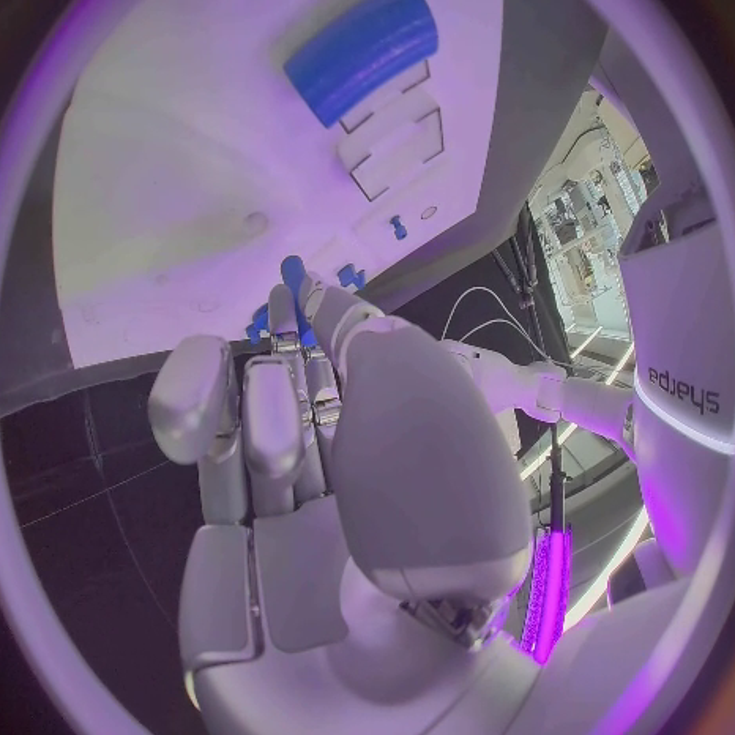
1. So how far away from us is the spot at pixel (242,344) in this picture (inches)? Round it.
13
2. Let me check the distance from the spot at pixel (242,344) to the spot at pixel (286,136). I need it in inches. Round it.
12
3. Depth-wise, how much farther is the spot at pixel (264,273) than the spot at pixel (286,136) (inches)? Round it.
4
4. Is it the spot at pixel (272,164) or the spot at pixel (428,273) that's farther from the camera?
spot at pixel (428,273)
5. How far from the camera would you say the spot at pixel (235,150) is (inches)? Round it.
3
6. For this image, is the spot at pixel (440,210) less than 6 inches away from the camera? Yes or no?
No
